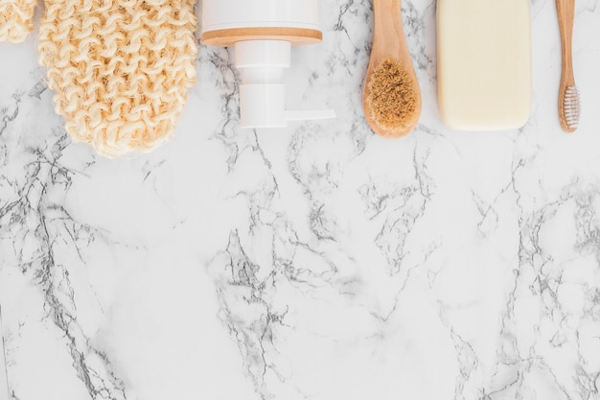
The Euclidean distance from pixel (247, 237) to the bottle pump nozzle near (266, 85) measures 10.4cm.
The camera is separated from the white bristle by 63.6cm.
Straight-line distance, pixel (163, 157) to the white bristle near (571, 106): 26.0cm.
From the lens, the bottle pump nozzle is about 59.6cm away.
